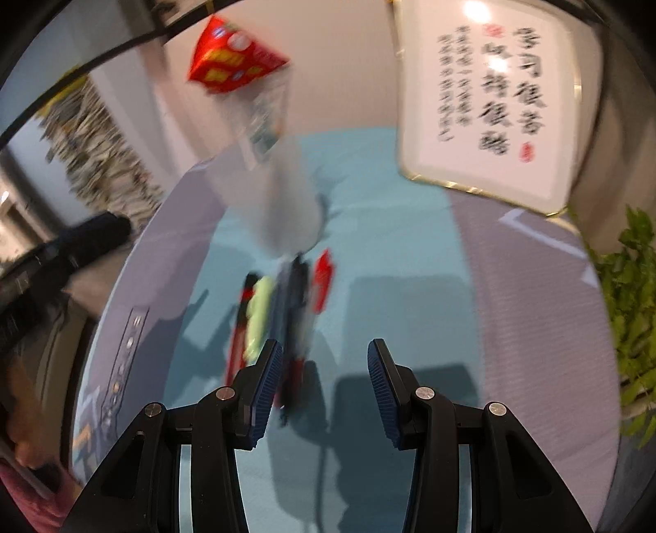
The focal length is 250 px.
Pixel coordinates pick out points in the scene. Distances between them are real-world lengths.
est. distance the spot at (x=186, y=456) to the spot at (x=429, y=342): 206 mm.
the spot at (x=456, y=190) observed depth: 224 mm.
camera range to the spot at (x=380, y=172): 263 mm.
more remote of the spot at (x=274, y=72) and the spot at (x=186, y=456): The spot at (x=274, y=72).
relative depth the spot at (x=432, y=160) wrt the spot at (x=429, y=342): 63 mm.
